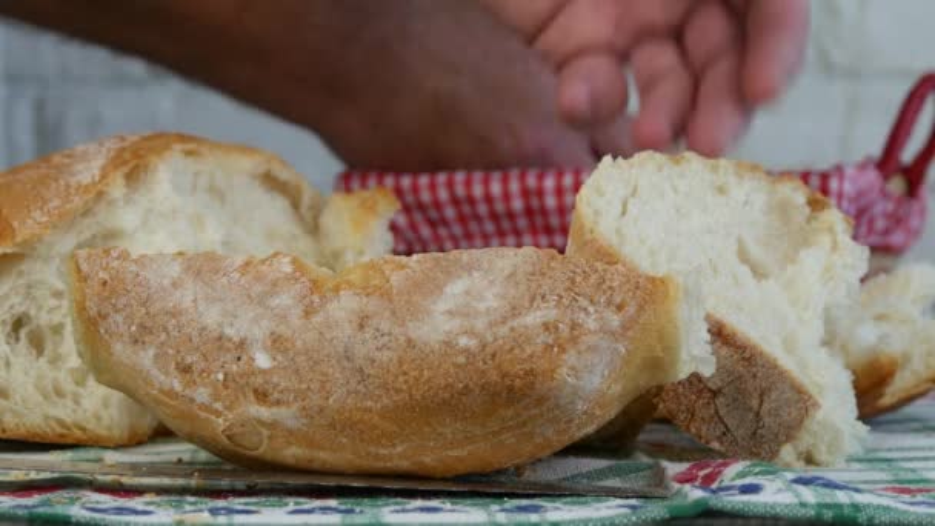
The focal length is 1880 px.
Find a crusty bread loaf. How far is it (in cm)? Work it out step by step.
Location: (379, 354)
Edges: (83, 349), (692, 359)
Size in the image = √((692 − 83)² + (359 − 349)²) = 609 px
Physical size ≈ 15.0 cm
Depth = focal length × physical size / size in the image = 1880 × 15.0 / 609 = 46.3 cm
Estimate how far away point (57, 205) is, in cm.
55.5
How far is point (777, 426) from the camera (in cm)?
51.6
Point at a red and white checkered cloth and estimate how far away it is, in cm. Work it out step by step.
Location: (555, 197)
Edges: (339, 188), (925, 206)
Size in the image = √((925 − 339)² + (206 − 188)²) = 586 px
Physical size ≈ 24.2 cm
Depth = focal length × physical size / size in the image = 1880 × 24.2 / 586 = 77.6 cm
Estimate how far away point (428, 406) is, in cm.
45.9
